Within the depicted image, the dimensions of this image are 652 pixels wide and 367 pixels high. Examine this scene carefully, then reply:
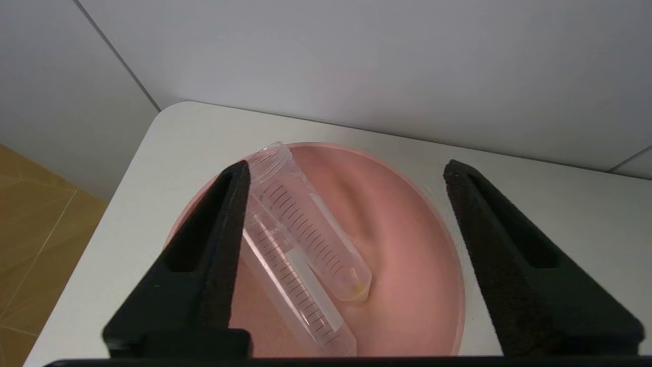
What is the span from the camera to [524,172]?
261mm

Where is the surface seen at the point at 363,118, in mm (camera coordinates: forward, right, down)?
(268, 34, -51)

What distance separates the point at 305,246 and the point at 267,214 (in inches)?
1.29

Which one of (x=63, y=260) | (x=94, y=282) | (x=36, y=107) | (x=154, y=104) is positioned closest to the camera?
(x=94, y=282)

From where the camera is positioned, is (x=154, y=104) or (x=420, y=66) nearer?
(x=420, y=66)

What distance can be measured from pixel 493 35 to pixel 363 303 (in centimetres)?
17.5

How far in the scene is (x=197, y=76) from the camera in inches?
10.21

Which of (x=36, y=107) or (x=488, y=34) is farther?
(x=36, y=107)

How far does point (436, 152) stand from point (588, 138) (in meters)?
0.105

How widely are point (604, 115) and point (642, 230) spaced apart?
3.78 inches

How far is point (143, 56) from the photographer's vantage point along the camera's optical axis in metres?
0.248

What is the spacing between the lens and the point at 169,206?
0.258 metres

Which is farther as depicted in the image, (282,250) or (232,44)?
(232,44)

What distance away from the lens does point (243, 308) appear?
208 millimetres

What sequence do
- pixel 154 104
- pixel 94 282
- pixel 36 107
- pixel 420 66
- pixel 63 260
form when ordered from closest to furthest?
pixel 420 66 < pixel 94 282 < pixel 154 104 < pixel 36 107 < pixel 63 260

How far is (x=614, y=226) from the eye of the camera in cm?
24.1

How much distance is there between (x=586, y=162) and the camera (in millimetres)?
261

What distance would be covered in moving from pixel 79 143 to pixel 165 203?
30.9 cm

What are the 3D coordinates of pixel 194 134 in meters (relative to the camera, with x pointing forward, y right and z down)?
(0.284, -0.111, -0.040)

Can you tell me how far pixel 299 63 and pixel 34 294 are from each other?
1.203 metres

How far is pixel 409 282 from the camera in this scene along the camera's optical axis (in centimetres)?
19.3

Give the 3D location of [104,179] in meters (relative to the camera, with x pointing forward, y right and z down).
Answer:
(0.614, -0.412, -0.003)

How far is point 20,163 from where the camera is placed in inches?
45.97
